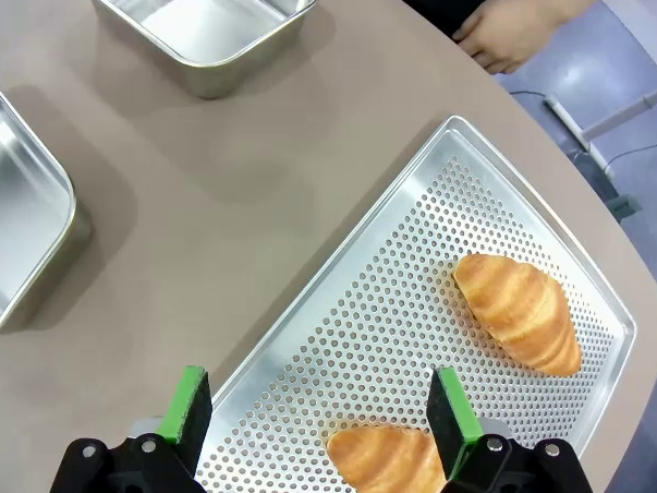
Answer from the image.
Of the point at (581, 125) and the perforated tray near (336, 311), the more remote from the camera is the point at (581, 125).
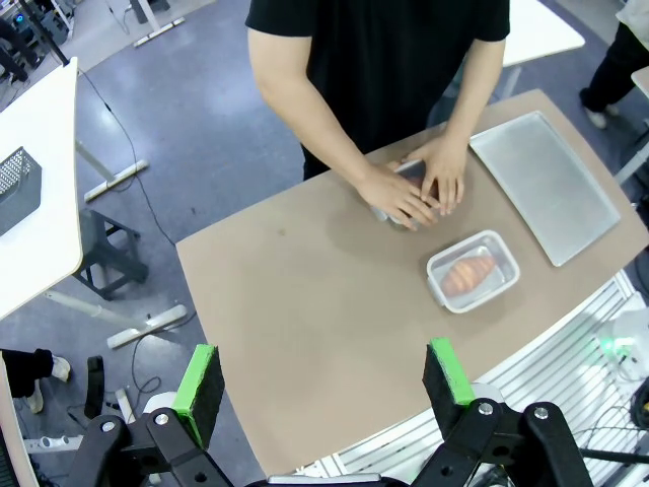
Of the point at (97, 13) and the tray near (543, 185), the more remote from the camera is the point at (97, 13).
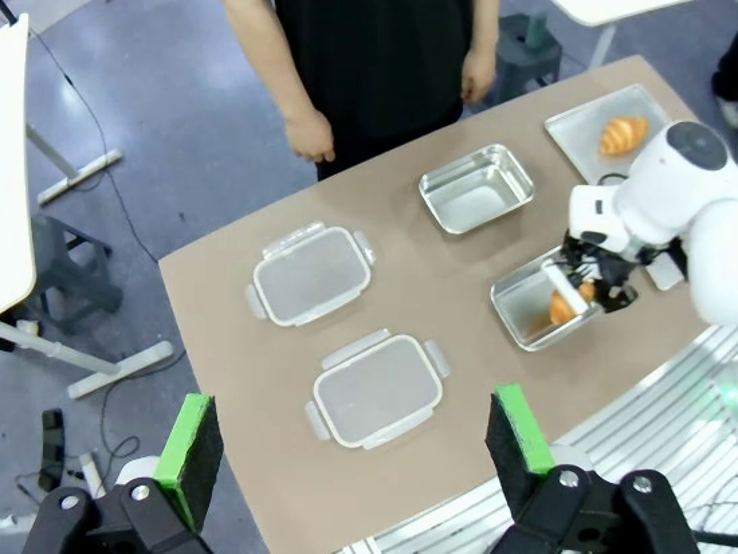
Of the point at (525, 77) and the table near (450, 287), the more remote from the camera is the point at (525, 77).
